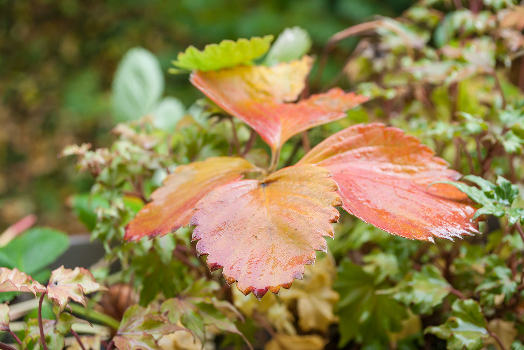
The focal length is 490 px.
* **true distance the autumn strawberry leaf at (394, 183) to the reddish plant stem at (235, 137):** 3.0in
* **measured depth of the small green leaflet at (222, 55):** 7.9in
* **which farther the reddish plant stem at (235, 137) or the autumn strawberry leaf at (394, 183):** the reddish plant stem
* **farther one between the spot at pixel (284, 110) and the green stem at (94, 316):** the green stem at (94, 316)
